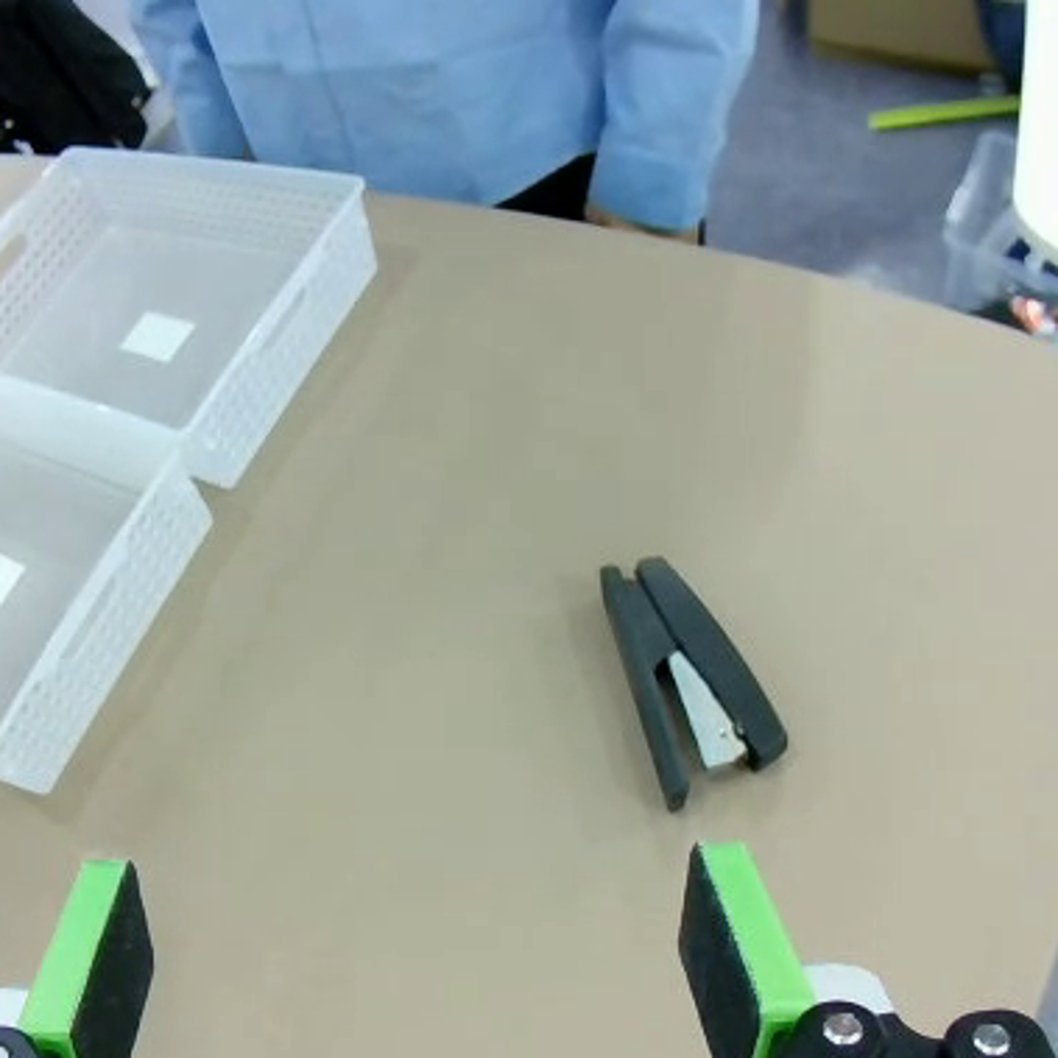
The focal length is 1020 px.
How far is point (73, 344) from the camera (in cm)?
71.8
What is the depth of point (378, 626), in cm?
54.2
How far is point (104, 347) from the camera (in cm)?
70.7
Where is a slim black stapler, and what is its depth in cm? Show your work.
Position in the image: (696, 682)
Endpoints: (631, 690), (737, 655)
Size in pixels = √((737 - 631)² + (690 - 655)²) = 112 px
Physical size ≈ 5.3 cm
Distance = focal length × physical size / size in pixels = 1020 × 5.3 / 112 = 48.3 cm
